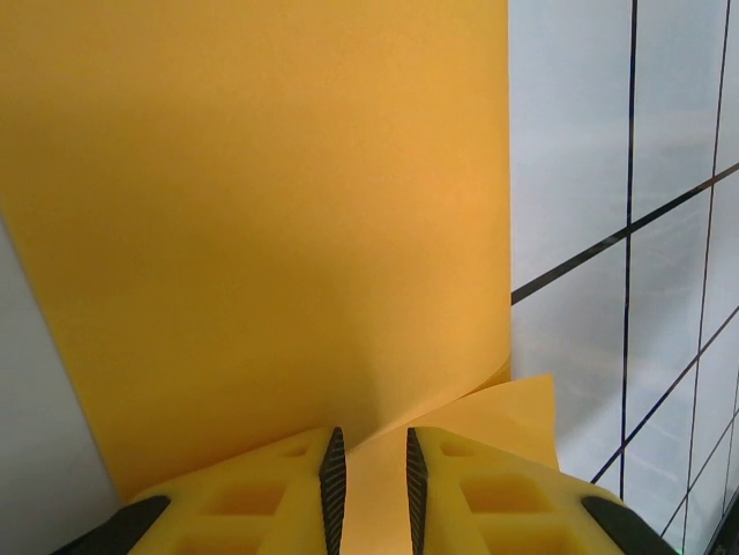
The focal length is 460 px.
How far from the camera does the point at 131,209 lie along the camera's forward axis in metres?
0.063

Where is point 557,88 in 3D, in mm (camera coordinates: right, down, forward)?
(53, -54, 127)

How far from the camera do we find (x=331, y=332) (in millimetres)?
88

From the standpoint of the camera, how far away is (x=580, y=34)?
0.131 m

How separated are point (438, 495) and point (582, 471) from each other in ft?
0.478

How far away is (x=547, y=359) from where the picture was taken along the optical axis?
0.147 m

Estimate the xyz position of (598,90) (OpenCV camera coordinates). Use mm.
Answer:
(73, -59, 142)

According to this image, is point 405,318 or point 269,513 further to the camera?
point 405,318

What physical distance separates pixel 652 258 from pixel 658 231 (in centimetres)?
1.1

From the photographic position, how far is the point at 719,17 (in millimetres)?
199

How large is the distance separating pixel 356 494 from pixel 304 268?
0.174 ft

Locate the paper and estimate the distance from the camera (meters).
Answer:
(266,208), 0.076 meters

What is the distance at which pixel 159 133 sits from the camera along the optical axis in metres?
0.064

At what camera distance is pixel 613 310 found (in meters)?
0.175

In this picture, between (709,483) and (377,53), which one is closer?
(377,53)

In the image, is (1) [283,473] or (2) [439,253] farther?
(2) [439,253]

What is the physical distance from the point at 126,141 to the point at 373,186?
44mm

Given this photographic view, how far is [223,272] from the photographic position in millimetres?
73
